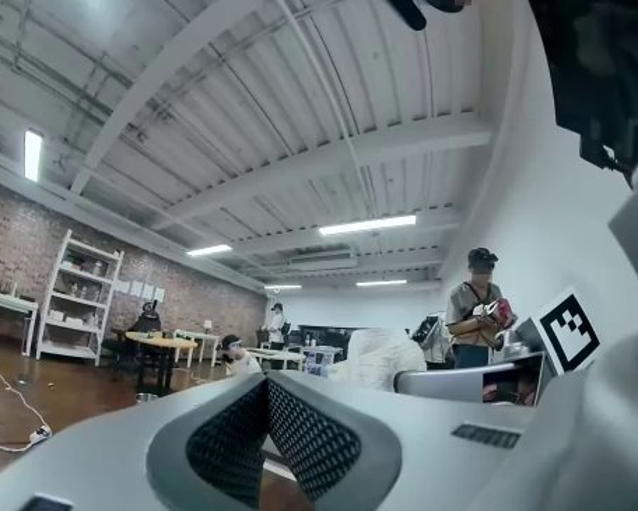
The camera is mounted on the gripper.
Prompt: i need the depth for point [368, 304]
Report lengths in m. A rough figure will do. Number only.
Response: 5.7

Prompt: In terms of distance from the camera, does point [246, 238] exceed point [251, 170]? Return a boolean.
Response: True

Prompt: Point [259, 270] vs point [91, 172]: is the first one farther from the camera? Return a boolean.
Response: True

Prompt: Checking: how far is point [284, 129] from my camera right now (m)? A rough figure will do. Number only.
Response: 2.0

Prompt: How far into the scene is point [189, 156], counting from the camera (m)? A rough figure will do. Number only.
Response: 2.2

